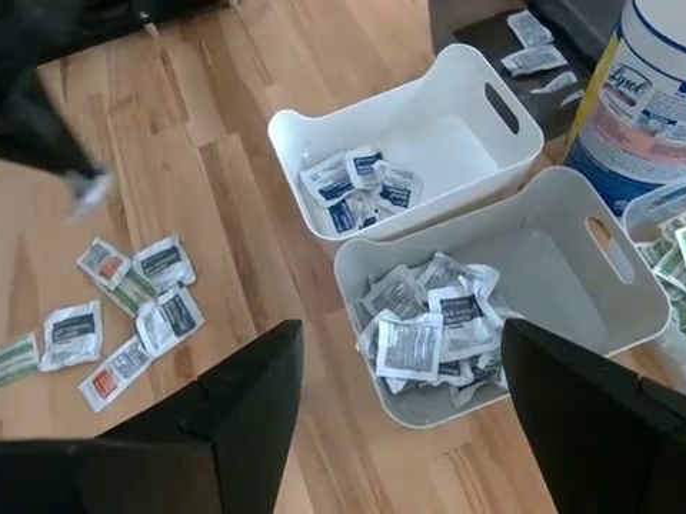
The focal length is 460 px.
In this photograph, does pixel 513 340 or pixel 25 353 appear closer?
pixel 513 340

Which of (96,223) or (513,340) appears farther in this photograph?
(96,223)

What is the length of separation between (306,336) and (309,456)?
9.3 centimetres

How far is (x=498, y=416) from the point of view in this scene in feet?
1.12

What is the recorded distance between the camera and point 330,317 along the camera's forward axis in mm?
393

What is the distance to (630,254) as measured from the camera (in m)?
0.30

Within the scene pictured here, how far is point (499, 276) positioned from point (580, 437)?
0.983ft

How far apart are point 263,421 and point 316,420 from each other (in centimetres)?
29.8

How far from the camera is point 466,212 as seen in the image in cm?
36.5

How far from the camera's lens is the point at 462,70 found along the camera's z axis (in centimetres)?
41.0

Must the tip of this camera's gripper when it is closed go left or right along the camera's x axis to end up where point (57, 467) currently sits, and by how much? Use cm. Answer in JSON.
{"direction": "left", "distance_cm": 3.7}

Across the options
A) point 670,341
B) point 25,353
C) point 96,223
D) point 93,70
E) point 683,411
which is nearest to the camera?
point 683,411

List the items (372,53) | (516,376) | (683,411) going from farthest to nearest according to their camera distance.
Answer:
(372,53) → (516,376) → (683,411)

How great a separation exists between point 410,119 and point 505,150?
9.8 cm

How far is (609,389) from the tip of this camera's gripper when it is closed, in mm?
48

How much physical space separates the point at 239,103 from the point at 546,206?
0.34m

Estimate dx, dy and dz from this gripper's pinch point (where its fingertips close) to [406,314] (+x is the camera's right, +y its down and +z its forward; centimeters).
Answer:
(3.4, 2.6, 24.9)

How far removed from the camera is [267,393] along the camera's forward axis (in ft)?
0.26

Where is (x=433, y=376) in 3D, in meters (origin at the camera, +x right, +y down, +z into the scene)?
(0.067, 0.088, 0.337)

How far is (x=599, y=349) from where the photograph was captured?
0.34 metres

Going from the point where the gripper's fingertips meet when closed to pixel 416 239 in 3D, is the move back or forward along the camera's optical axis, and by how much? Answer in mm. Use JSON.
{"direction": "forward", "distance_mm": 250}

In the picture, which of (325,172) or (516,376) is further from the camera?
(325,172)

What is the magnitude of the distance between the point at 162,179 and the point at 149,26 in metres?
0.23

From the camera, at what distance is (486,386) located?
1.110 ft

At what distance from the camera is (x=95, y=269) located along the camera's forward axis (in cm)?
44.2

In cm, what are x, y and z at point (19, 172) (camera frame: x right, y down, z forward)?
(-34.8, -9.2, 51.1)

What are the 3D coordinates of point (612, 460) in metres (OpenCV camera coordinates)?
(0.039, 0.030, 0.065)
